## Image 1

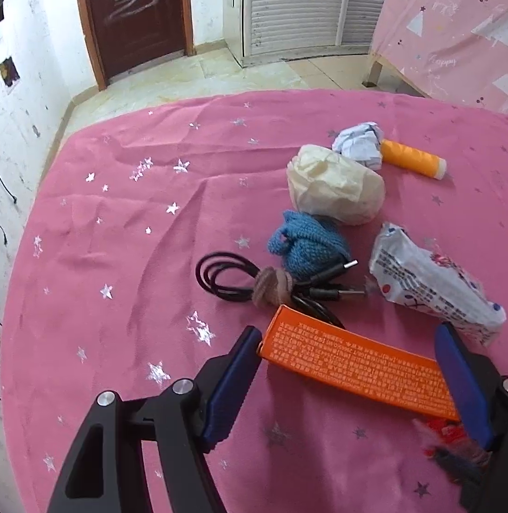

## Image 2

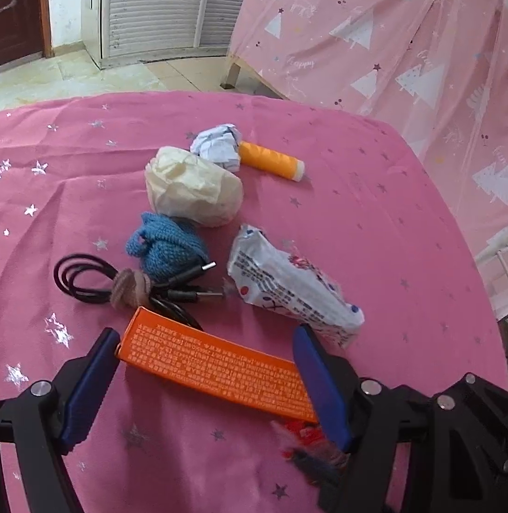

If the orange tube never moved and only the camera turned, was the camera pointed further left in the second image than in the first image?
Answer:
No.
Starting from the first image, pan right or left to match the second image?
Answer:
Right.
